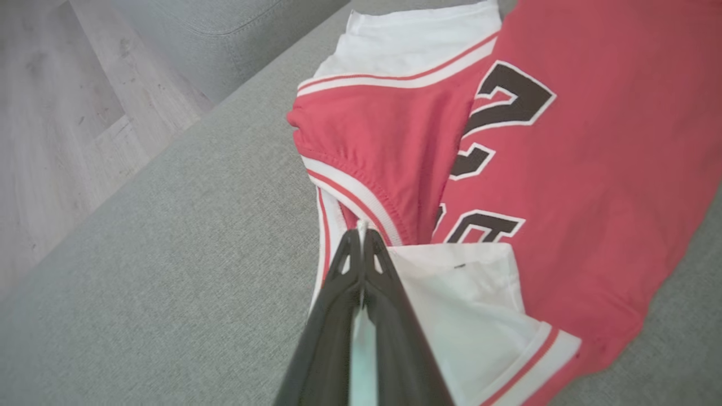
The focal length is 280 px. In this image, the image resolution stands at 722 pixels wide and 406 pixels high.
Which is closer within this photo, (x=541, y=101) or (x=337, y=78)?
(x=541, y=101)

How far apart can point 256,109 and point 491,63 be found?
0.629 ft

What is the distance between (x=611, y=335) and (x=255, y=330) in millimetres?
191

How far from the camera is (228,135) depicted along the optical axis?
24.2 centimetres

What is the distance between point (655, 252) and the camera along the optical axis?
5.25 inches

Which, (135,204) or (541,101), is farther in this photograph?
(135,204)

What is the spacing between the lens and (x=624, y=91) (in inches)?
5.87

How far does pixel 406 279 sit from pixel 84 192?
107.2cm

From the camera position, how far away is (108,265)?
216 millimetres

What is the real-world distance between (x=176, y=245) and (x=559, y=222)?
250 mm

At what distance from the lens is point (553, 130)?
0.148 meters

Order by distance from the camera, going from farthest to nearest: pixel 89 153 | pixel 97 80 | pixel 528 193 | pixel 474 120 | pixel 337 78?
1. pixel 97 80
2. pixel 89 153
3. pixel 337 78
4. pixel 474 120
5. pixel 528 193

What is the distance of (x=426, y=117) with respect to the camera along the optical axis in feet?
0.583

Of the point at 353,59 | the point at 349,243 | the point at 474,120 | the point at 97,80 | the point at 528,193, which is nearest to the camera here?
the point at 349,243

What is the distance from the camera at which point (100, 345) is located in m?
0.190

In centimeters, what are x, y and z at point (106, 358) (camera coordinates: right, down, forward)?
(-18.1, 10.3, 18.5)

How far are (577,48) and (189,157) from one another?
30.4 centimetres

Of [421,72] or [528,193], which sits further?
[421,72]

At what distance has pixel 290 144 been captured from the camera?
213mm

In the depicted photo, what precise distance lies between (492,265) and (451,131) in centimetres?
8.9

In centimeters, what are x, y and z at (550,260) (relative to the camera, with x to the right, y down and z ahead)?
(9.5, 2.4, 13.7)

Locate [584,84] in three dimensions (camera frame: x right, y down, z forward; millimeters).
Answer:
(129, -76, 155)

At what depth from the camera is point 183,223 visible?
0.211m
